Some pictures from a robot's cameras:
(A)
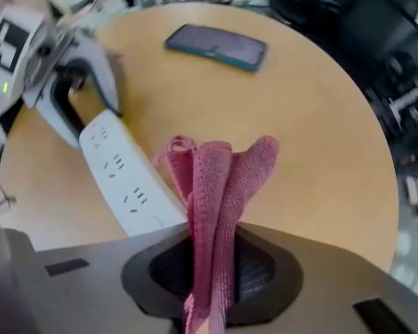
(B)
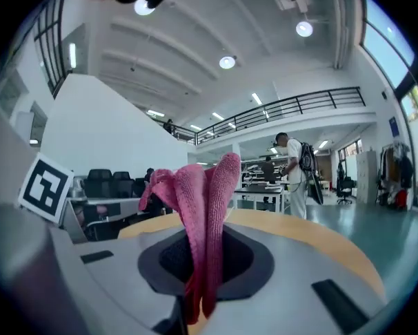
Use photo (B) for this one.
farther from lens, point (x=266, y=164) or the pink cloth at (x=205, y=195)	Point (x=266, y=164)
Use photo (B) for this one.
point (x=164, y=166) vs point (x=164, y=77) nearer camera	Point (x=164, y=166)
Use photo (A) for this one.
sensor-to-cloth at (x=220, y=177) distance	8.6 centimetres
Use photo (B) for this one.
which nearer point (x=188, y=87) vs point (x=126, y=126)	Point (x=126, y=126)
